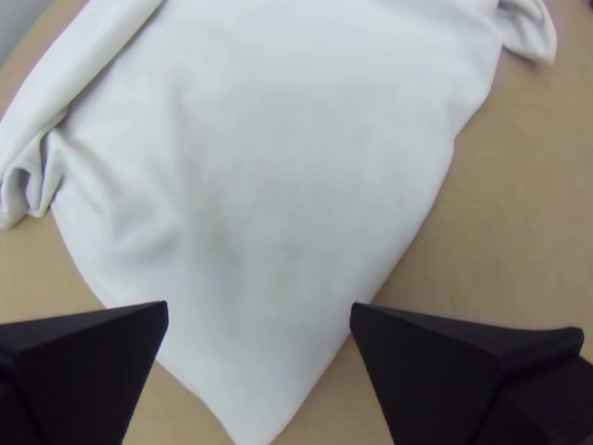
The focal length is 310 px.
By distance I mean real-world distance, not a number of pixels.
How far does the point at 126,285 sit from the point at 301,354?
0.382 feet

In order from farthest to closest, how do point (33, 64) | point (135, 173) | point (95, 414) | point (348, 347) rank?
point (33, 64) > point (135, 173) > point (348, 347) > point (95, 414)

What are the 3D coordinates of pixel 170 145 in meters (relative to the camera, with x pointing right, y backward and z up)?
(-0.081, -0.188, 0.051)

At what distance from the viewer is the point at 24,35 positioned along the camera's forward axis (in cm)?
23.0

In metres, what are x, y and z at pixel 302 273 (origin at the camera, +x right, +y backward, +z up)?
(0.004, -0.172, -0.028)

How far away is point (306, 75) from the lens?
0.19 metres

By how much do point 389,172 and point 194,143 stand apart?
0.398 ft

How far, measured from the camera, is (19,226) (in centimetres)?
18.6

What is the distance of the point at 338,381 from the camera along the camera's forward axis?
16.2 cm

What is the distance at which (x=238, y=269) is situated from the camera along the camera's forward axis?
174 millimetres

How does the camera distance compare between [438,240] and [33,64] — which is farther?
[33,64]

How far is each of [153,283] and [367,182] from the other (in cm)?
14.2

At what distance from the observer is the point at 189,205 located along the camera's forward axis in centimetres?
18.1

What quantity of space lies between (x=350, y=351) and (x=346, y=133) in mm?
127

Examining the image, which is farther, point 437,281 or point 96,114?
point 96,114

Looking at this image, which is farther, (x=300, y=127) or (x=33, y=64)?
(x=33, y=64)

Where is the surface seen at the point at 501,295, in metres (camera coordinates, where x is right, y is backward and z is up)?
(0.132, -0.165, -0.044)

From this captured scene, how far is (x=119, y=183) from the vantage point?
18.6 centimetres

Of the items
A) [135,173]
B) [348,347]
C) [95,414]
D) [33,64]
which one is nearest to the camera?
[95,414]

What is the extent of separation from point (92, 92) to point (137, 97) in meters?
0.05

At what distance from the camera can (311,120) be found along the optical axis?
0.19m

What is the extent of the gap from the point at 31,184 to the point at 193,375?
0.625 feet

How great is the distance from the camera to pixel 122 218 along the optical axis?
182 millimetres
